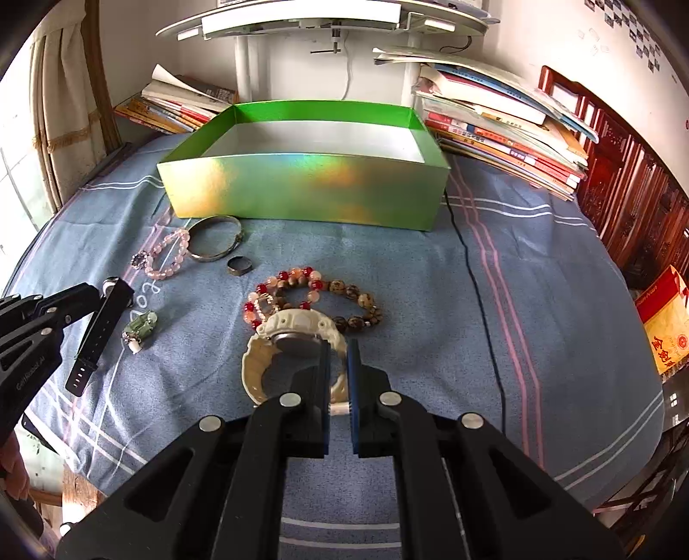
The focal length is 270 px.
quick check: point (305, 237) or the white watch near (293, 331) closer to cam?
white watch near (293, 331)

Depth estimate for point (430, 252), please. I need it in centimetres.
23.3

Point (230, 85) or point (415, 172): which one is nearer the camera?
point (415, 172)

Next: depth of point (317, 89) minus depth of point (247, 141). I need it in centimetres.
13.0

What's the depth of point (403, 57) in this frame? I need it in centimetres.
23.4

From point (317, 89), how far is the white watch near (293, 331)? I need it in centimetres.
58.2

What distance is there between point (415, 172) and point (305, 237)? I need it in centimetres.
11.3

